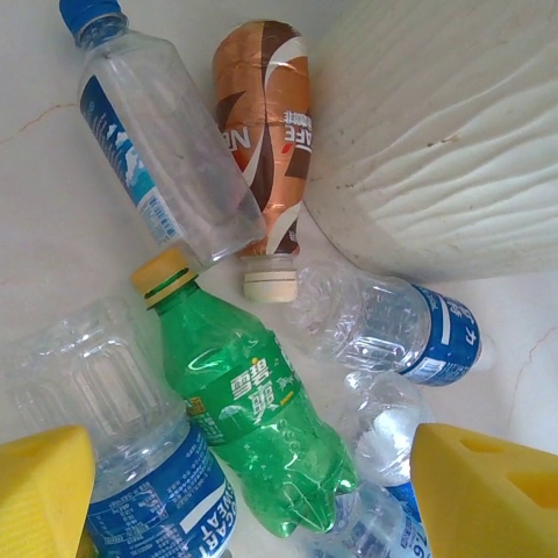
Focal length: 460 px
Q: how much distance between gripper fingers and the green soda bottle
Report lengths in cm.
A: 12.6 cm.
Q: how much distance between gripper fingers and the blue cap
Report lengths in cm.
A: 23.8 cm.
